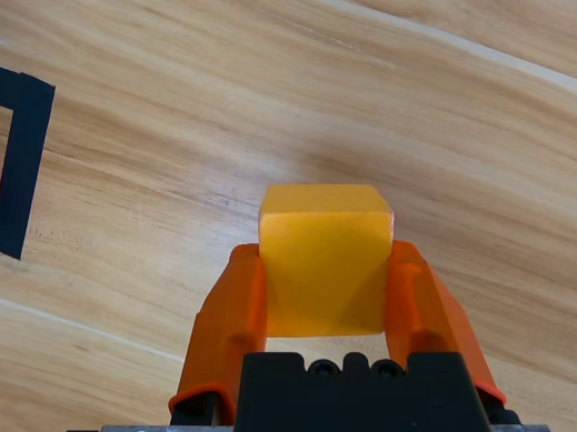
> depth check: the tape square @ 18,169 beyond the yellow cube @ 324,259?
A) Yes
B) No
A
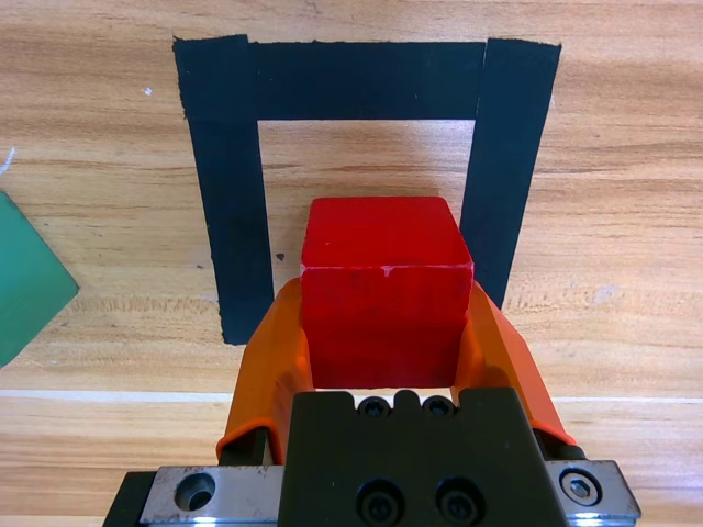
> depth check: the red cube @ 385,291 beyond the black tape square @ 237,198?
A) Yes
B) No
B
